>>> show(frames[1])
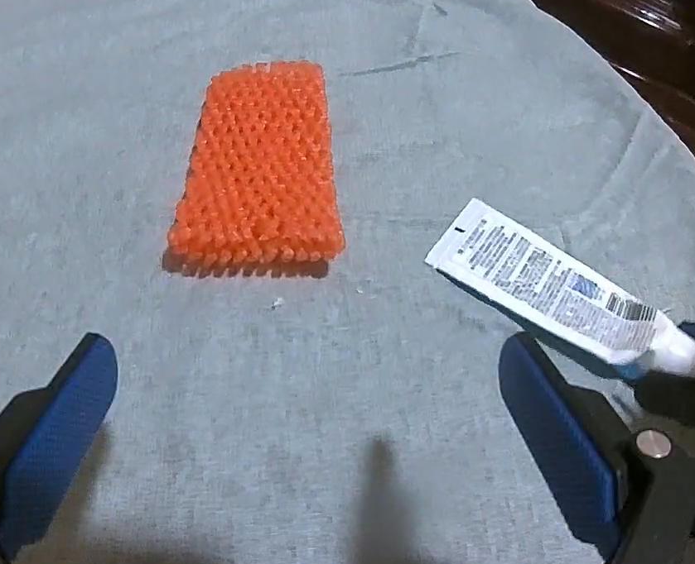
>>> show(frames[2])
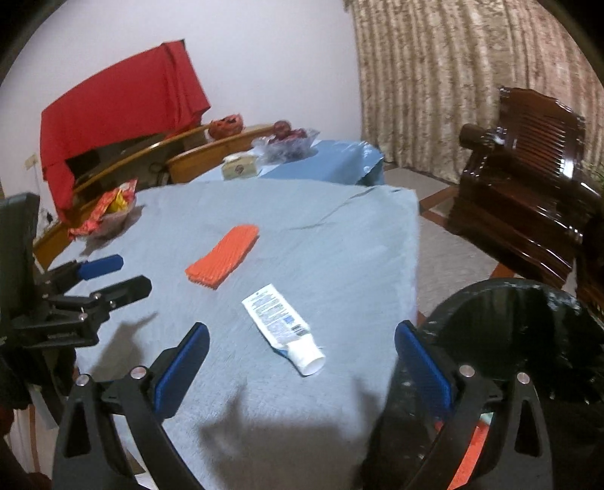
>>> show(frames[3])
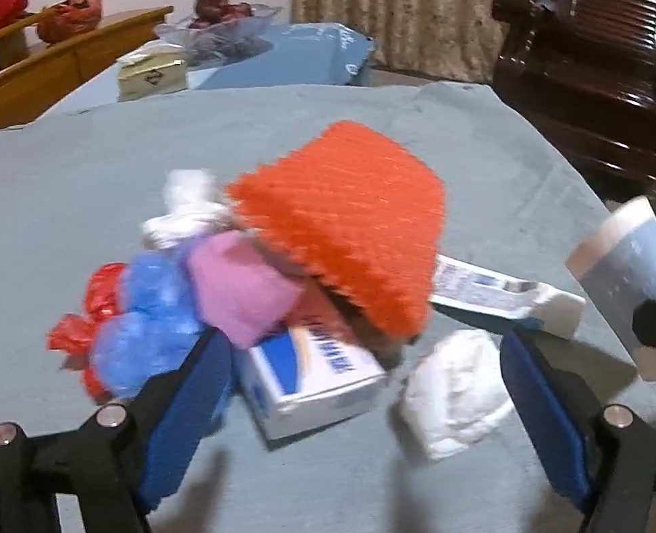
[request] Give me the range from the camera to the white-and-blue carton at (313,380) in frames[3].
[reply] ~17.8 centimeters
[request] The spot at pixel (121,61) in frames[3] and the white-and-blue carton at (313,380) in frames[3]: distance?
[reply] ~64.0 centimeters
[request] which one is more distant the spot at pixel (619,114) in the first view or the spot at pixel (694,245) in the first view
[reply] the spot at pixel (619,114) in the first view
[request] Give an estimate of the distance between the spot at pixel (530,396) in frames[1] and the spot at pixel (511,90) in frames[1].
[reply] ~28.1 centimeters
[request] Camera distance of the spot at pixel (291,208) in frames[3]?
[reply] ~16.7 centimeters
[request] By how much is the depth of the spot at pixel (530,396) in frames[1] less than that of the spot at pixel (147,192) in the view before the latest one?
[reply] 76.2 centimeters
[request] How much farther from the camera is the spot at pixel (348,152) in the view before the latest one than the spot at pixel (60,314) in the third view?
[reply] 54.7 centimeters
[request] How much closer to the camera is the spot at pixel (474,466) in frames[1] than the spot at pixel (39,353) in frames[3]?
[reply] 6.7 centimeters
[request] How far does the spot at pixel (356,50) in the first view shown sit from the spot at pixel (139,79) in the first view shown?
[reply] ~15.2 centimeters
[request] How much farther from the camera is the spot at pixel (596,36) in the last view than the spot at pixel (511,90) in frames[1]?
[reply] 92.6 centimeters
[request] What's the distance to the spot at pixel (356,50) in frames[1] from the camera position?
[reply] ~33.2 centimeters
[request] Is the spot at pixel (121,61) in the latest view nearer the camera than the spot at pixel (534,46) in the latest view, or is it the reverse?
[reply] the spot at pixel (121,61) in the latest view
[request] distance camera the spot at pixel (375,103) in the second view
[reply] ~195.8 centimeters
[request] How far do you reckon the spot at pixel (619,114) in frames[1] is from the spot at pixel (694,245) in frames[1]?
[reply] ~12.0 centimeters
